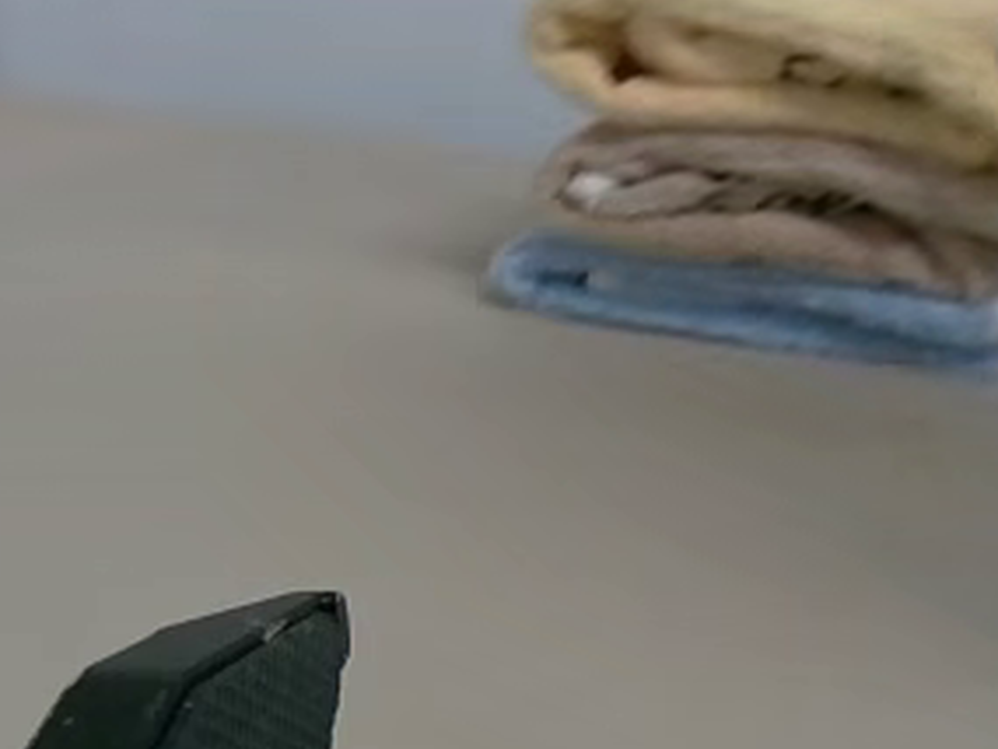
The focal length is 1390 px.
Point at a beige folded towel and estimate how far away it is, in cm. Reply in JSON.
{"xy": [765, 194], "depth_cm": 39.3}
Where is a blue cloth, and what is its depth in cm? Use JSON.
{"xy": [744, 306], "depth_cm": 41.0}
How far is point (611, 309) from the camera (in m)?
0.415
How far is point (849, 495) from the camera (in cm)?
31.9
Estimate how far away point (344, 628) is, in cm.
10.3
